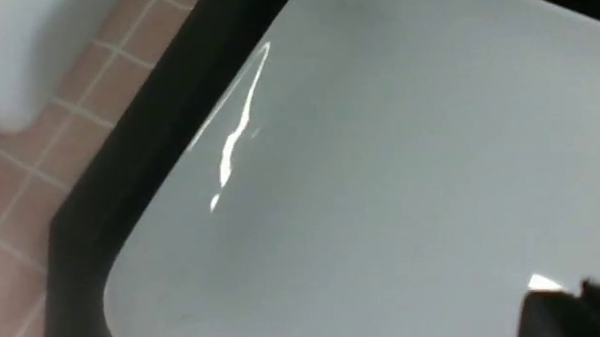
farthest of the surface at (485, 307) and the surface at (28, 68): The surface at (28, 68)
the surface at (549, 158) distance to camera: 40.0 cm
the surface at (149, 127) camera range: 45.6 cm
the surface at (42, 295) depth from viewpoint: 44.2 cm
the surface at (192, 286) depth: 42.0 cm
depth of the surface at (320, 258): 41.0 cm
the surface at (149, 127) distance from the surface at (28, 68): 6.9 cm
